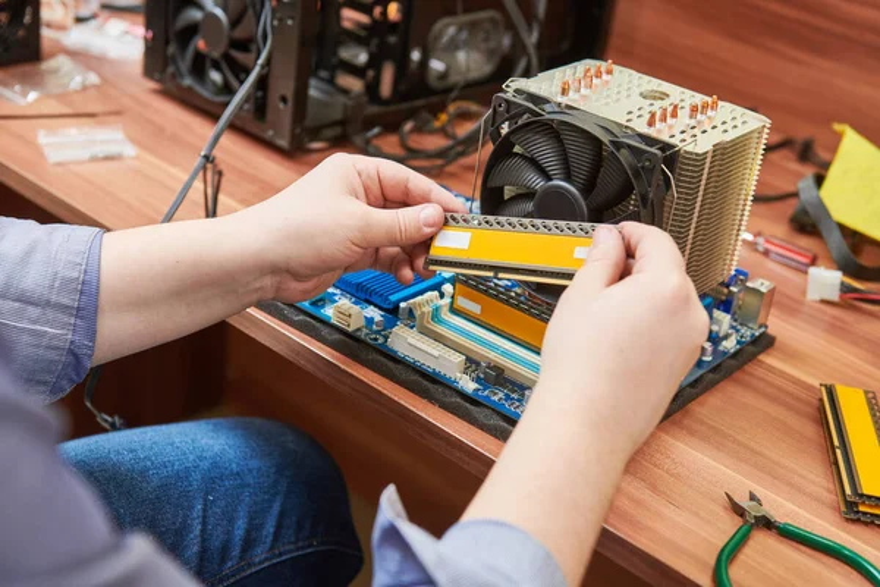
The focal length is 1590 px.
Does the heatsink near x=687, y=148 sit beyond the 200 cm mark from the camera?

No

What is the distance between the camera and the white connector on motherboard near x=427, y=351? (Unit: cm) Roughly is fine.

Roughly 101 cm

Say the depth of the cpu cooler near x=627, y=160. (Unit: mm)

Roughly 964 mm

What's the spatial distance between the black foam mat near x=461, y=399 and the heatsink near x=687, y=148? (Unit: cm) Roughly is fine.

Roughly 21 cm

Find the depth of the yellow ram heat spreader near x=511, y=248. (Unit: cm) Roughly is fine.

Roughly 97 cm

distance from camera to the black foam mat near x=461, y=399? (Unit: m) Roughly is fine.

Roughly 0.99 m

